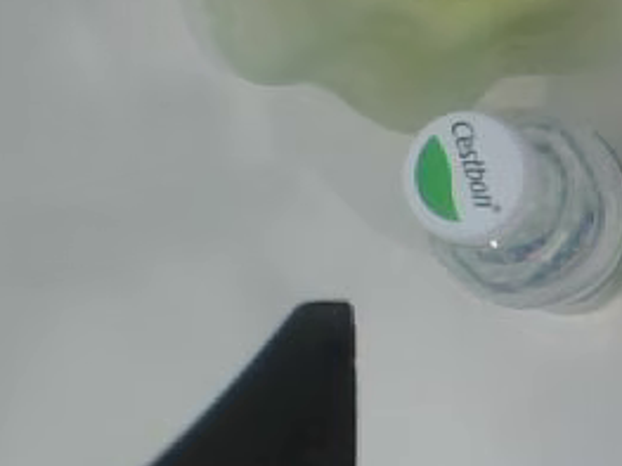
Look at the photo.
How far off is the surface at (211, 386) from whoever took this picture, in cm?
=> approx. 48.4 centimetres
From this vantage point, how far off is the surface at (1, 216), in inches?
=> approx. 20.8 inches
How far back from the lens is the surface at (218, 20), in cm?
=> approx. 44.3 centimetres
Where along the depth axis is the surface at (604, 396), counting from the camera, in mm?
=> approx. 427 millimetres
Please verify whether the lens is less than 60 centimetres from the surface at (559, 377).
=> yes
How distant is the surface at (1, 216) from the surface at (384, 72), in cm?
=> approx. 18.0 centimetres
